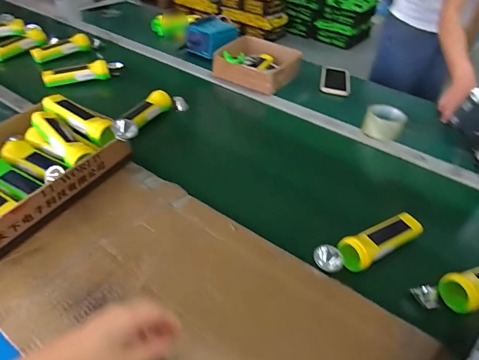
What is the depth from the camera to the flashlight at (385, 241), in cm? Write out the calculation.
Edges: (342, 258), (421, 225)
Actual size across the line of sight ≈ 14.6 cm
Size in the image = √((421 - 342)² + (258 - 225)²) = 86 px
Focal length ≈ 340 px
Depth = focal length × actual size / size in the image = 340 × 14.6 / 86 = 57.7 cm
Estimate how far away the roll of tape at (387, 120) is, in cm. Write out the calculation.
Edges: (364, 114), (403, 129)
Actual size across the line of sight ≈ 10.5 cm
Size in the image = √((403 - 364)² + (129 - 114)²) = 42 px
Depth = focal length × actual size / size in the image = 340 × 10.5 / 42 = 85.0 cm
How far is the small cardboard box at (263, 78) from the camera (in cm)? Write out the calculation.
Edges: (215, 51), (295, 75)
Actual size across the line of sight ≈ 25.0 cm
Size in the image = √((295 - 215)² + (75 - 51)²) = 84 px
Depth = focal length × actual size / size in the image = 340 × 25.0 / 84 = 101.2 cm
